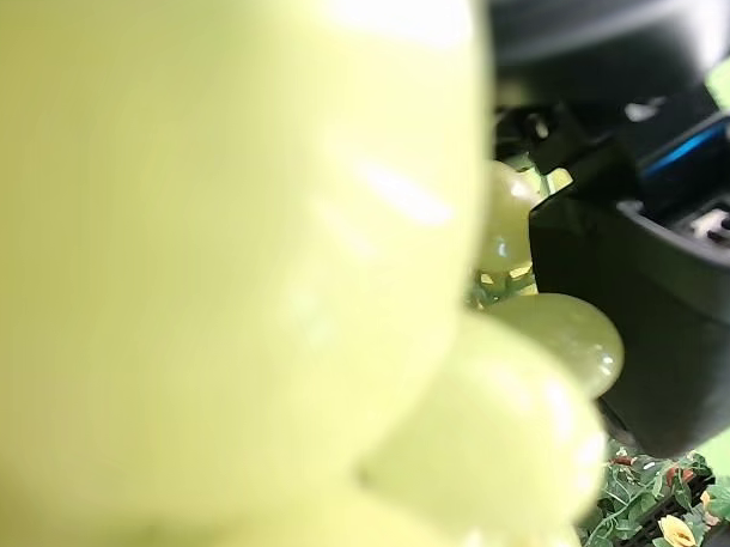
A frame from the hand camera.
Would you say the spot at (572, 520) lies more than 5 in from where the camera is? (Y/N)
N.
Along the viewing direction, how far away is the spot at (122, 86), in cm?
4.9 cm, roughly.
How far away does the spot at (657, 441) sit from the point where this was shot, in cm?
It's 6.4 cm away.
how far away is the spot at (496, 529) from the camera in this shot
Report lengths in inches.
1.9 in.
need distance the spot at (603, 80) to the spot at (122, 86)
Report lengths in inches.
2.4 in
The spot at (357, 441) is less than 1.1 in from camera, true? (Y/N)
N.
